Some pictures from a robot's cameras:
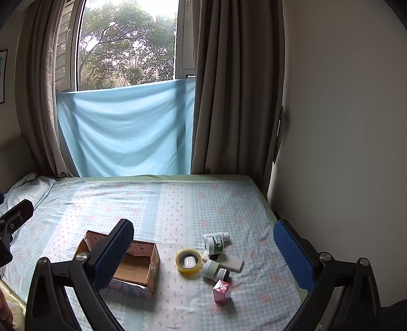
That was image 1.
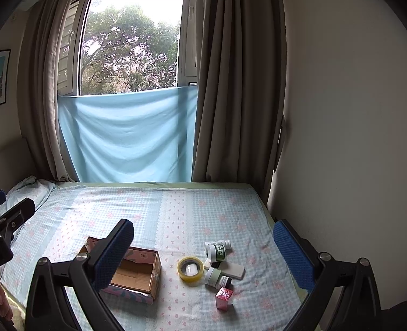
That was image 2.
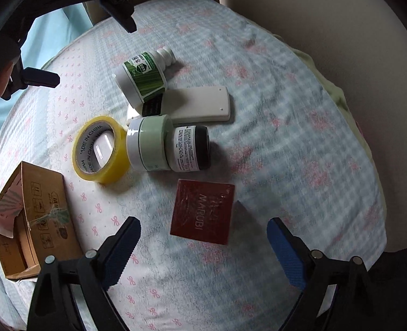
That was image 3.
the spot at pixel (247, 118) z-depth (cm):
18.8
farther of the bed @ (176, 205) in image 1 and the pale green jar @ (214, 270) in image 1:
bed
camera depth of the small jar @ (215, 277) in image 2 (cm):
43.2
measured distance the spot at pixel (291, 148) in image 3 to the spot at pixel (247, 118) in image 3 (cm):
6.3
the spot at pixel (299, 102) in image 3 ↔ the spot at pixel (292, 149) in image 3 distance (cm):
7.2
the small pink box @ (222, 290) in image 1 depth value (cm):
34.8
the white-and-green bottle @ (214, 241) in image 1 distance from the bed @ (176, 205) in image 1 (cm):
31.3
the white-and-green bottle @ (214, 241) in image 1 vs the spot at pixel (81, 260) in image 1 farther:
white-and-green bottle @ (214, 241) in image 1
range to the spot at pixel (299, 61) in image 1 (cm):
68.0
